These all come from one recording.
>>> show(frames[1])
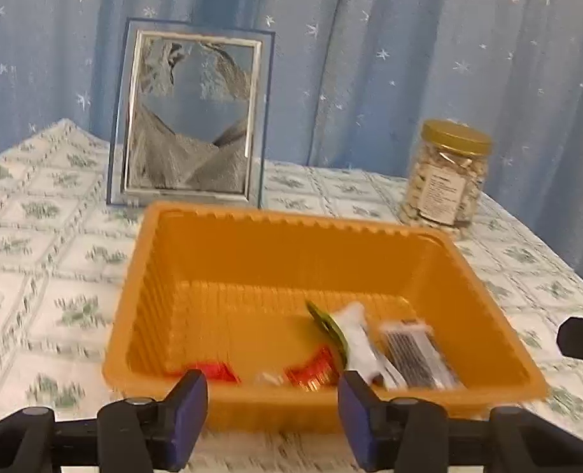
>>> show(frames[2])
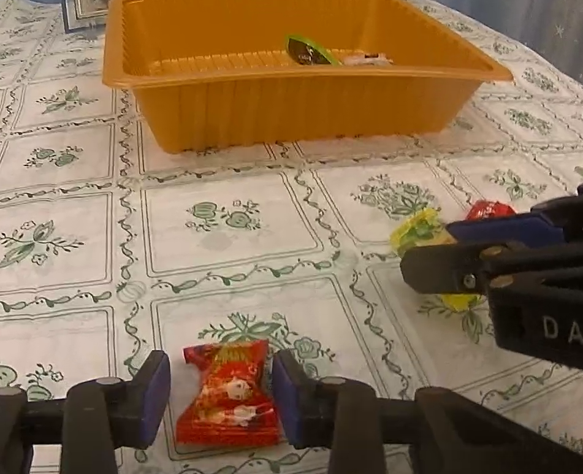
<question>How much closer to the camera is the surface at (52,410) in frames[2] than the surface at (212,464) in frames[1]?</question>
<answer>16.9 centimeters.</answer>
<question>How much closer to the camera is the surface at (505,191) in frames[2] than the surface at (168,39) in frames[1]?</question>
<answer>21.5 centimeters.</answer>
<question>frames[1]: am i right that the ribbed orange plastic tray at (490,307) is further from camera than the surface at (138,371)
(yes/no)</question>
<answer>Yes.</answer>
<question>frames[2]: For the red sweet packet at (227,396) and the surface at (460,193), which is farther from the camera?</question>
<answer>The surface at (460,193).</answer>
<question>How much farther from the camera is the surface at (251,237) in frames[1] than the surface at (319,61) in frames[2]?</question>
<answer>5.5 centimeters.</answer>
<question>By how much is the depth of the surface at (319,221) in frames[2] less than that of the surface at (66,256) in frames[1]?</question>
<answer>16.6 centimeters.</answer>
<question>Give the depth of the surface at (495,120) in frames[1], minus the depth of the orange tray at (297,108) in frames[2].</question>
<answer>53.5 centimeters.</answer>
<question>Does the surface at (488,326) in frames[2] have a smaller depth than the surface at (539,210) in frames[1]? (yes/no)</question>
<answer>Yes.</answer>
